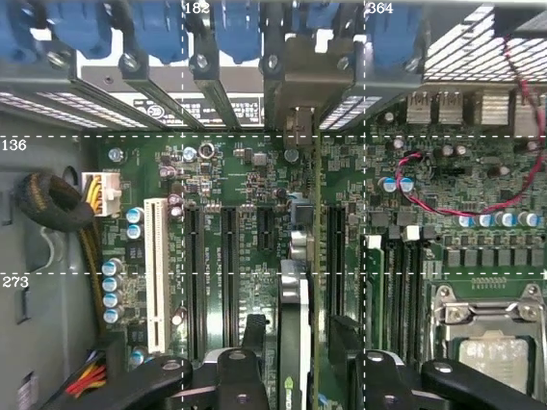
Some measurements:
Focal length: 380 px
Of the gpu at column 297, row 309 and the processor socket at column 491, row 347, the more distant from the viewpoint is the processor socket.
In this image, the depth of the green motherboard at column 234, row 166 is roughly 22 centimeters.
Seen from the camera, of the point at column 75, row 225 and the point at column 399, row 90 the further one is the point at column 75, row 225.
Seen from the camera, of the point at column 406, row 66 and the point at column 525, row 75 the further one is the point at column 525, row 75.
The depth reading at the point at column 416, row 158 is 22 centimeters.
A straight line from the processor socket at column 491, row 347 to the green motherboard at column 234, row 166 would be 19 centimeters long.
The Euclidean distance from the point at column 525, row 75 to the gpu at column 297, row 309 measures 15 centimeters.
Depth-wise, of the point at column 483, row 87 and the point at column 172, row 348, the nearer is the point at column 483, row 87.
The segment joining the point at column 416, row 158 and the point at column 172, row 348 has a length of 18 centimeters.
